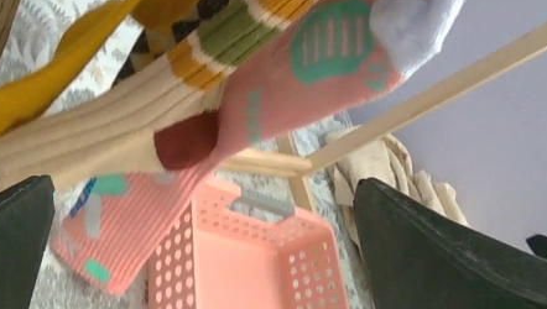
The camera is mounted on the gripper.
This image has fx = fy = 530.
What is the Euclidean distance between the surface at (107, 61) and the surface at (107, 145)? 32.4 centimeters
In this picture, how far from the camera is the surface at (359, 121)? 103.2 centimeters
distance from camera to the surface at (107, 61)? 59.0 centimeters
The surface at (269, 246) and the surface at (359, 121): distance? 45.1 centimeters
